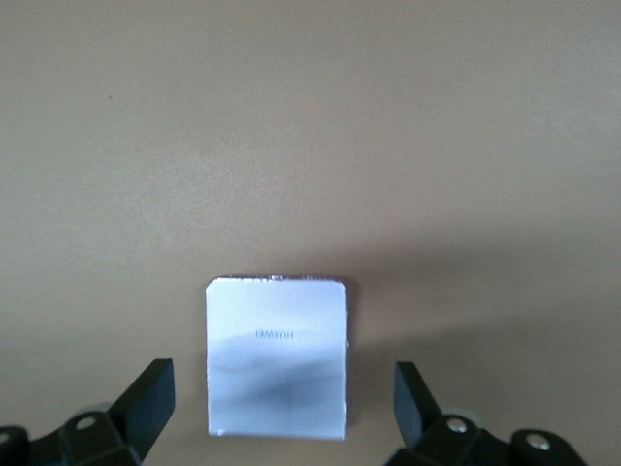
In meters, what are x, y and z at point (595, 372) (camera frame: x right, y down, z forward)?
(0.155, 0.076, 0.205)

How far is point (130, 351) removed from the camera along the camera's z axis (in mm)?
215

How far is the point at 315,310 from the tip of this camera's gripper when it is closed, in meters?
0.040

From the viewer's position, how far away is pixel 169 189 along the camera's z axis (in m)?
0.213

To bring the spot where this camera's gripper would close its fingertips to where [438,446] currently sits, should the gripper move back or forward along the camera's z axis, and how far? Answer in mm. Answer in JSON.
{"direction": "back", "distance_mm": 68}

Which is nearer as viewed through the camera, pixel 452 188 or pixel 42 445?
pixel 42 445

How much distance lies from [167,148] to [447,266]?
6.73 inches

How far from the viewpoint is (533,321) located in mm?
206

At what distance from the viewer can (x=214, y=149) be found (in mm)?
212

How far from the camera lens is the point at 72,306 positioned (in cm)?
21.6

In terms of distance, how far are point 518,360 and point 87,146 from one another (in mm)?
272

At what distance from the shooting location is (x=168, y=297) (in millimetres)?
214

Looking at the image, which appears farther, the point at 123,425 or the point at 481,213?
the point at 481,213

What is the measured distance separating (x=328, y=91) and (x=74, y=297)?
18.7 cm

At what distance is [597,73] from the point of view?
0.203 m

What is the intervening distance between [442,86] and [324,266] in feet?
0.391

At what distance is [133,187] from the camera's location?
0.701ft

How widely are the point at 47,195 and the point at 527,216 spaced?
27.3 centimetres

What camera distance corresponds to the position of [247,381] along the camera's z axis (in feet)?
0.649

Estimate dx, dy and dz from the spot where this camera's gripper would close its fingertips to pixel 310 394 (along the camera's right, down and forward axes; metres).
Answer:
(0.009, 0.024, 0.033)

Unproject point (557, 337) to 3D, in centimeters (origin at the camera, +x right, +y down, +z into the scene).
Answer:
(13.5, 5.7, 20.5)

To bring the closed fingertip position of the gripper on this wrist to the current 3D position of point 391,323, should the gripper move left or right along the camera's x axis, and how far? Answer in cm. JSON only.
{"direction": "right", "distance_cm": 5.5}

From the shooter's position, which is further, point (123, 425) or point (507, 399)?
point (507, 399)

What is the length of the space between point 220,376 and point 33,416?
12.0 cm

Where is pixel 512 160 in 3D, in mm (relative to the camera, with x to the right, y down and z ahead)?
(110, -41, 205)
